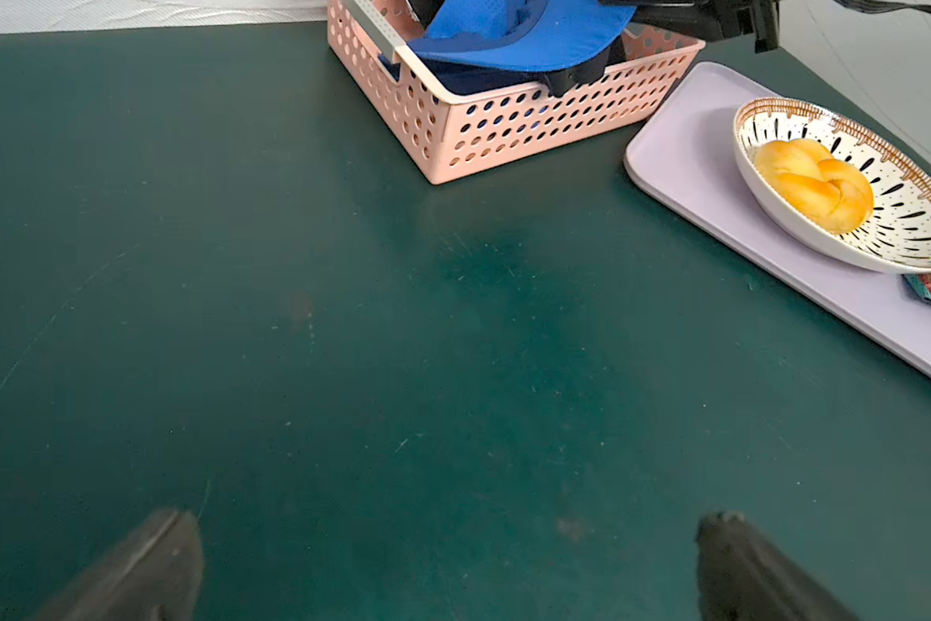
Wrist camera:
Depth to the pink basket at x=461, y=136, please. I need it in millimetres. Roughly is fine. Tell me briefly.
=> From the lens, the pink basket is about 373mm away.
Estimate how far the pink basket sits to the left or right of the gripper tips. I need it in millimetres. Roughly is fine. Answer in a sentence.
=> Centering the tool tip on the pink basket calls for a sideways translation of 12mm to the right.
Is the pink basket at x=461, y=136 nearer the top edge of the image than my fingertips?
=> Yes.
